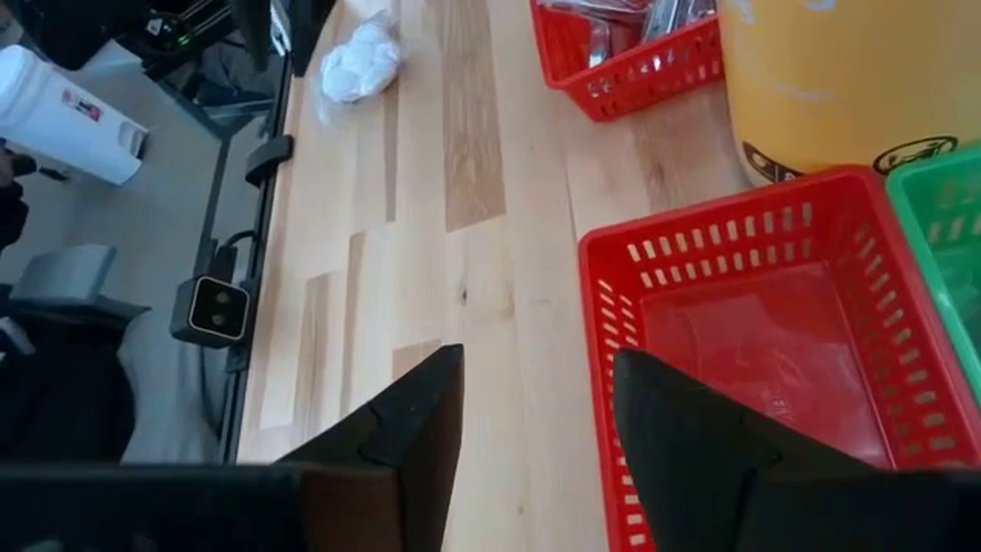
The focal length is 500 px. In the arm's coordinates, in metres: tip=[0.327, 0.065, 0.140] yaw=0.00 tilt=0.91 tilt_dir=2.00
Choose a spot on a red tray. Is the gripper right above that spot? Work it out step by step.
Red tray: at (757, 284)
Spot straight below the gripper: (666, 441)
Offset right in the image ≈ 0.053 m
Offset up in the image ≈ 0.068 m
Image right, in the arm's axes = (cos(yaw), sin(yaw)) = (cos(0.00), sin(0.00)) = (1.000, 0.000)
Image up, in the arm's axes = (-sin(yaw), cos(yaw)) = (0.000, 1.000)
Move = offset right × image right + offset up × image up = 0.053 × (1.000, 0.000) + 0.068 × (0.000, 1.000) = (0.053, 0.068) m
New position = tip + move = (0.327, 0.065) + (0.053, 0.068) = (0.380, 0.133) m
Length of the move = √(0.053² + 0.068²) = 0.086 m
Lined up (within 0.02 m)? 0.086 ≥ 0.02, so no
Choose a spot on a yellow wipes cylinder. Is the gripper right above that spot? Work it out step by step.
Yellow wipes cylinder: at (853, 71)
Spot straight below the gripper: (666, 441)
Offset right in the image ≈ 0.085 m
Offset up in the image ≈ 0.086 m
Image right, in the arm's axes = (cos(yaw), sin(yaw)) = (cos(0.00), sin(0.00)) = (1.000, 0.000)
Image up, in the arm's axes = (-sin(yaw), cos(yaw)) = (0.000, 1.000)
Move = offset right × image right + offset up × image up = 0.085 × (1.000, 0.000) + 0.086 × (0.000, 1.000) = (0.085, 0.086) m
New position = tip + move = (0.327, 0.065) + (0.085, 0.086) = (0.412, 0.151) m
Length of the move = √(0.085² + 0.086²) = 0.121 m
Lined up (within 0.02 m)? 0.121 ≥ 0.02, so no
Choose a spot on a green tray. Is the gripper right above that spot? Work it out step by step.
Green tray: at (935, 186)
Spot straight below the gripper: (666, 441)
Offset right in the image ≈ 0.113 m
Offset up in the image ≈ 0.075 m
Image right, in the arm's axes = (cos(yaw), sin(yaw)) = (cos(0.00), sin(0.00)) = (1.000, 0.000)
Image up, in the arm's axes = (-sin(yaw), cos(yaw)) = (0.000, 1.000)
Move = offset right × image right + offset up × image up = 0.113 × (1.000, 0.000) + 0.075 × (0.000, 1.000) = (0.113, 0.075) m
New position = tip + move = (0.327, 0.065) + (0.113, 0.075) = (0.440, 0.140) m
Length of the move = √(0.113² + 0.075²) = 0.136 m
Lined up (within 0.02 m)? 0.136 ≥ 0.02, so no
